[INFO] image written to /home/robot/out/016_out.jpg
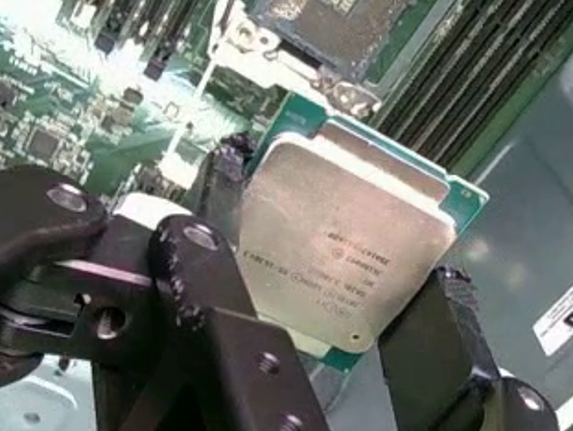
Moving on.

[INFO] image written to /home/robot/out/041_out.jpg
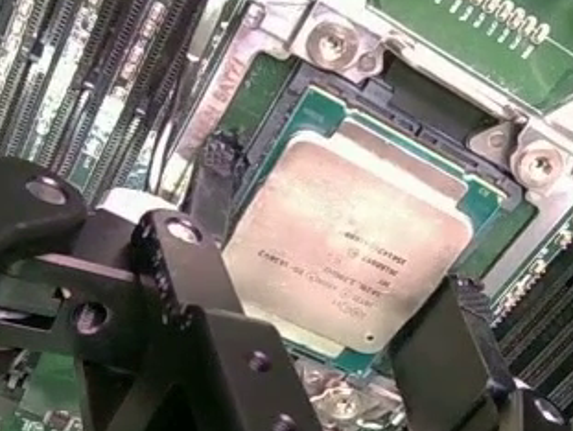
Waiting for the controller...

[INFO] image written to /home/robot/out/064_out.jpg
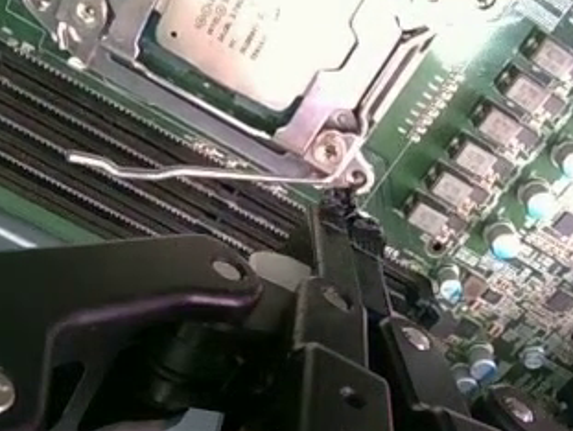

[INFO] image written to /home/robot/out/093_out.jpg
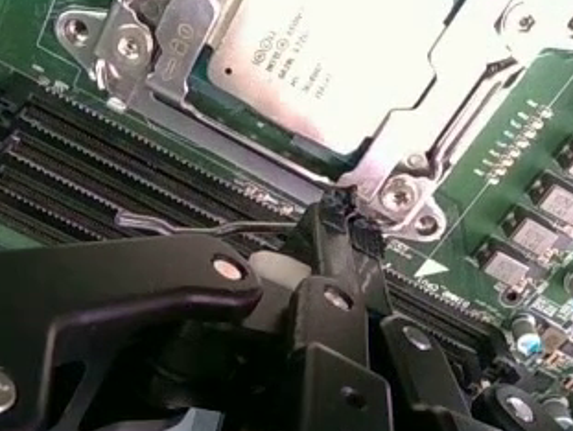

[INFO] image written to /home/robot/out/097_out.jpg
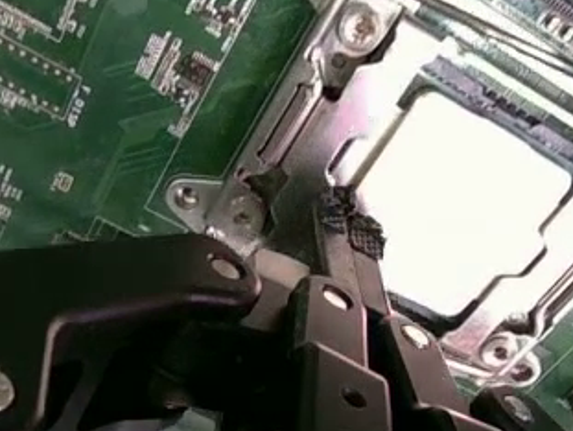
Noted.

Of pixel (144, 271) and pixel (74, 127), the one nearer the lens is pixel (144, 271).
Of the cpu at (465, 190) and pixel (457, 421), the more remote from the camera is the cpu at (465, 190).
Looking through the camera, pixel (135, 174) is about 162 millimetres away.
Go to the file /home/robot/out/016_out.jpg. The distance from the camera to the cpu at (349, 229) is 145 millimetres.
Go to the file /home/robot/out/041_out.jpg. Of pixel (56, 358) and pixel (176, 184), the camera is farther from pixel (56, 358).
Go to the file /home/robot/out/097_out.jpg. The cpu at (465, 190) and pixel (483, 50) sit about 28 millimetres from each other.
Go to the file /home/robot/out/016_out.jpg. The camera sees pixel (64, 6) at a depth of 286 millimetres.
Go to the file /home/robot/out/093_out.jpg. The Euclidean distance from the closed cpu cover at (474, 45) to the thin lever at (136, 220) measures 89 millimetres.
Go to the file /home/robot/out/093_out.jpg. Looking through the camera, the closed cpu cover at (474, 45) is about 158 millimetres away.
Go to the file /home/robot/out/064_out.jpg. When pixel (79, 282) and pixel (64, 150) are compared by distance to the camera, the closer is pixel (79, 282).
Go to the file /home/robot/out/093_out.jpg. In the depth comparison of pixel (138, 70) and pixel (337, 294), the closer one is pixel (337, 294).
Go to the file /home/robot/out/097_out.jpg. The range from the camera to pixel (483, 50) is 144 millimetres.
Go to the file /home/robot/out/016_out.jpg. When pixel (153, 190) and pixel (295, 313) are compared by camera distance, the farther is pixel (153, 190).
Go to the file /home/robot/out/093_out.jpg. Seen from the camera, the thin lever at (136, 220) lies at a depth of 183 millimetres.
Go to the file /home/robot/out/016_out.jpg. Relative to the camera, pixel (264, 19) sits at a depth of 285 millimetres.
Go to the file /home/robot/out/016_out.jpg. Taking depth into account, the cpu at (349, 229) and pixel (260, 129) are 172 millimetres apart.
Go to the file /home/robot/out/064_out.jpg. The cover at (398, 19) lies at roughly 182 millimetres from the camera.
